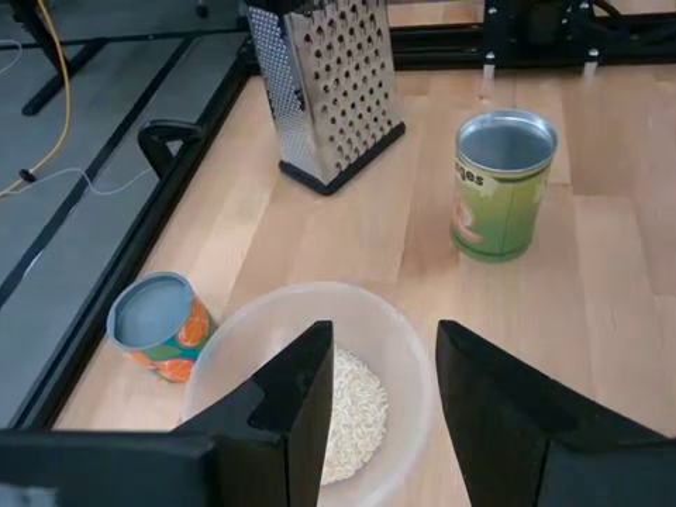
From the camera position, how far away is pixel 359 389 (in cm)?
31.1

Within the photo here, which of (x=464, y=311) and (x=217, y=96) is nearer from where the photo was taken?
(x=464, y=311)

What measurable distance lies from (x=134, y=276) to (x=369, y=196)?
0.233 m

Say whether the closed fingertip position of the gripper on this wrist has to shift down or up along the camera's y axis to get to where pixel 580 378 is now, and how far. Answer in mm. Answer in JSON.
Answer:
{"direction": "down", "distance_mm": 63}

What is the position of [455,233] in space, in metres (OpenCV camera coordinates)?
(0.098, -0.017, 0.381)

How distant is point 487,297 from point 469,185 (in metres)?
0.090

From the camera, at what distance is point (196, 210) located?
46.9 cm

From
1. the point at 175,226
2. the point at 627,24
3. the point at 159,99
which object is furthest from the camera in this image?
the point at 159,99

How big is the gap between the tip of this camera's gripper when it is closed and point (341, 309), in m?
0.216

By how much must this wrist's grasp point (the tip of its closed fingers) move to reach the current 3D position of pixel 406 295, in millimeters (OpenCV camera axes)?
(44, 13, 256)

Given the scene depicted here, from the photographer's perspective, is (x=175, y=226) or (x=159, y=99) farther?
(x=159, y=99)

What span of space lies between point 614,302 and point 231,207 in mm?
347

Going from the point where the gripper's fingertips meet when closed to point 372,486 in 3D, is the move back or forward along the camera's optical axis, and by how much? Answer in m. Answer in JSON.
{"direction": "forward", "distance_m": 0.150}

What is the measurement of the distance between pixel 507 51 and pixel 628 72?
0.130 metres

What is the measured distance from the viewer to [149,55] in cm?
265.4

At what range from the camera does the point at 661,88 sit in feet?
1.530

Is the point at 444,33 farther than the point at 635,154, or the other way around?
the point at 444,33

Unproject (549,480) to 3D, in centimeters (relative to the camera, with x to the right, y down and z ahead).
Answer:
(2.7, 2.9, 5.8)

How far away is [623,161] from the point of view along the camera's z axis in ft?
1.356

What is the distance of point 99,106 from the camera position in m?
2.392

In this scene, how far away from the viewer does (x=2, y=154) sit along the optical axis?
7.425 feet

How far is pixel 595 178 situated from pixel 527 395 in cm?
40.4

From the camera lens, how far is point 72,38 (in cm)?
294.4

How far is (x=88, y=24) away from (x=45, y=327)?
2.446 m

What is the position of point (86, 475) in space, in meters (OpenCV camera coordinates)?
(-0.020, 0.018, 0.036)

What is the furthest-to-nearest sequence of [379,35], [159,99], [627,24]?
[159,99], [627,24], [379,35]

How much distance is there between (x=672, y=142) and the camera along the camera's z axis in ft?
1.369
